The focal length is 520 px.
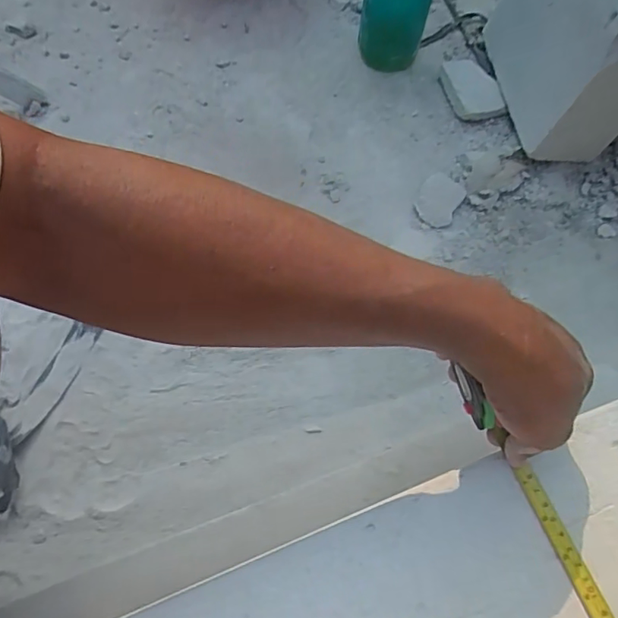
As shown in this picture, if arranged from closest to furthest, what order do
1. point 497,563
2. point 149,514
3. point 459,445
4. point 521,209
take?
point 497,563 → point 459,445 → point 149,514 → point 521,209

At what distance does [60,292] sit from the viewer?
0.762 feet

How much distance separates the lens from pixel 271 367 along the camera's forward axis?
23.94 inches

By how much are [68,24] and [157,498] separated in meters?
0.780

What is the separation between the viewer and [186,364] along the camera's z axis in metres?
0.605

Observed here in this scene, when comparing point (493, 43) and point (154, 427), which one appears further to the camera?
point (493, 43)

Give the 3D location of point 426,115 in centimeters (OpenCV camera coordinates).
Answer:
(17.7, -29.2, 78.1)

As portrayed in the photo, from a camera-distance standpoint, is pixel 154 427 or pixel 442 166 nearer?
pixel 154 427

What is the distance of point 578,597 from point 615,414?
131 millimetres

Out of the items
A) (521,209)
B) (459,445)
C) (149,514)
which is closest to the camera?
(459,445)

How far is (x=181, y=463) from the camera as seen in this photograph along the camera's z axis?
1.827 ft

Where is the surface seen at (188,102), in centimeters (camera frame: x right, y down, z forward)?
(-18.5, -31.8, 79.8)

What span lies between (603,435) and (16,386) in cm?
58.4

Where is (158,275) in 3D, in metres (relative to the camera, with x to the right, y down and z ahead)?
(-0.068, -0.015, 0.234)

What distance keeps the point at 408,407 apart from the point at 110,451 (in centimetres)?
33.4

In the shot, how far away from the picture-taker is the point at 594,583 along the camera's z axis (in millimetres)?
340

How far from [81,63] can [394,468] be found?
29.99 inches

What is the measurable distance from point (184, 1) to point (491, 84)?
1.741ft

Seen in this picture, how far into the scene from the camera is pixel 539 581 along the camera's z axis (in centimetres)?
34.1

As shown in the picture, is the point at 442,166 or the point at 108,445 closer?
the point at 108,445

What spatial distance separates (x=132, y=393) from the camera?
59.0 centimetres

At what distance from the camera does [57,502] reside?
1.764 feet

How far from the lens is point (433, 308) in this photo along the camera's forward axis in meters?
0.258
